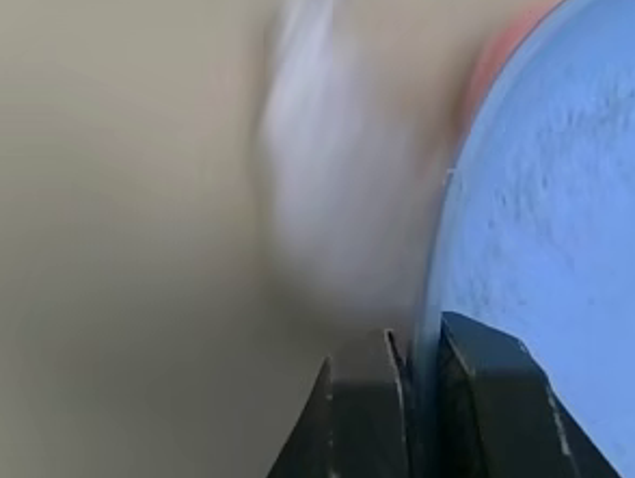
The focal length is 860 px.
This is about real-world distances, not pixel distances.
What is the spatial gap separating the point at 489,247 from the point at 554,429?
0.06 m

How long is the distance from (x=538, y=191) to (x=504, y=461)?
7.4 cm

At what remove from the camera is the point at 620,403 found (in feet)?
0.41

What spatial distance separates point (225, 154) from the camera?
0.770 ft

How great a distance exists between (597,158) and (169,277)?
0.342ft

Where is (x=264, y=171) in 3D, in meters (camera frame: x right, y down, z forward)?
(-0.014, -0.018, 0.238)

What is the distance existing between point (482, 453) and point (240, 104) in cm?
19.1

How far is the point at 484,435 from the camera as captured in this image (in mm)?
69

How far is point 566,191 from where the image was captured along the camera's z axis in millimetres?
136

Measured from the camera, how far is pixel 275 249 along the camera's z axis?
22.3 cm

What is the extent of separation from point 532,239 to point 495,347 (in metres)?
0.05

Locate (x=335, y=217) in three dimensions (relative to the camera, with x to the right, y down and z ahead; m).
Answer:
(0.005, -0.005, 0.222)

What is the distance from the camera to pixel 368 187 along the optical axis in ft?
0.74

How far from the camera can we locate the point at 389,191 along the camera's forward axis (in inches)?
8.99

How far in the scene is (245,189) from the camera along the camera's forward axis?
0.757ft

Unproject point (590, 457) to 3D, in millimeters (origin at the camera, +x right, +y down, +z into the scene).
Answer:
(22, 18, 69)

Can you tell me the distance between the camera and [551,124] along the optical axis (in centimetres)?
13.8
